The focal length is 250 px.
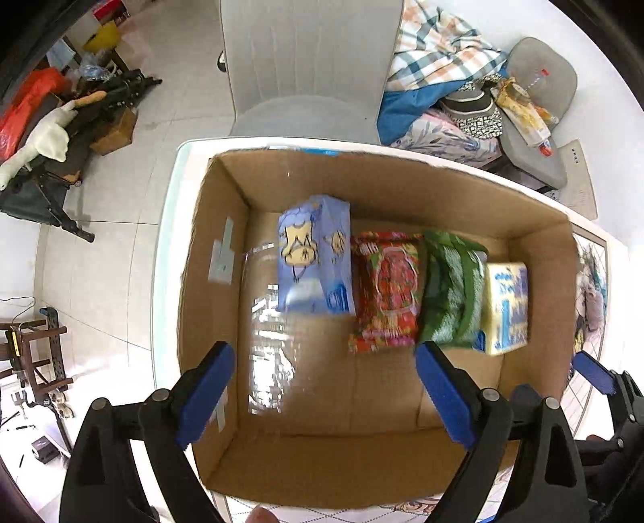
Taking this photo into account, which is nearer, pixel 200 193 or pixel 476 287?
pixel 200 193

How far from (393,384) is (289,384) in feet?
0.357

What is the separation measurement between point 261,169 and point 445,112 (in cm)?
85.1

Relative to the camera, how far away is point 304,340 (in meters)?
0.236

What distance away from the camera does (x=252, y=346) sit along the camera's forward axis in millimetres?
233

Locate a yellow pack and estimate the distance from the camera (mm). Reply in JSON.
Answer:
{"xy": [507, 306], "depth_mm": 199}

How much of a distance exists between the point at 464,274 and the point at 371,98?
1.802ft

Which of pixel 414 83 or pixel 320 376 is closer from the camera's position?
pixel 320 376

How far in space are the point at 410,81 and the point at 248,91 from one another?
43.9 centimetres

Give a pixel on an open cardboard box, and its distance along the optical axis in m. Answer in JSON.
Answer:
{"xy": [226, 225], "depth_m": 0.184}

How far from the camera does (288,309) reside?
20.6 cm

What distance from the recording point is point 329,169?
0.158m

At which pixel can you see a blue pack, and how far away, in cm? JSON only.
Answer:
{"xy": [314, 258], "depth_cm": 19.8}

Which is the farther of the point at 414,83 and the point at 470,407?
the point at 414,83

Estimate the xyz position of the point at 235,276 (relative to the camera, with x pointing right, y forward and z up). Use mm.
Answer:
(-82, 218, -2)

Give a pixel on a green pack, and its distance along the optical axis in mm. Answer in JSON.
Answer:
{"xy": [451, 290], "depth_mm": 206}

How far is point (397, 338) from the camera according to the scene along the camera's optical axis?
220mm

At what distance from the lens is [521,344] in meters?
0.199

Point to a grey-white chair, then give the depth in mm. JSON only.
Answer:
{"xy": [310, 68], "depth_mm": 441}

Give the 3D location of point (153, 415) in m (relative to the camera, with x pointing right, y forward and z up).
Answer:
(-0.054, 0.055, -0.045)

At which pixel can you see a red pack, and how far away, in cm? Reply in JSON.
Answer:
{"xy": [389, 290], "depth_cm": 21.5}

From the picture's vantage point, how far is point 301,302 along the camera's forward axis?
0.198 m

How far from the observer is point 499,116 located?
23.36 inches
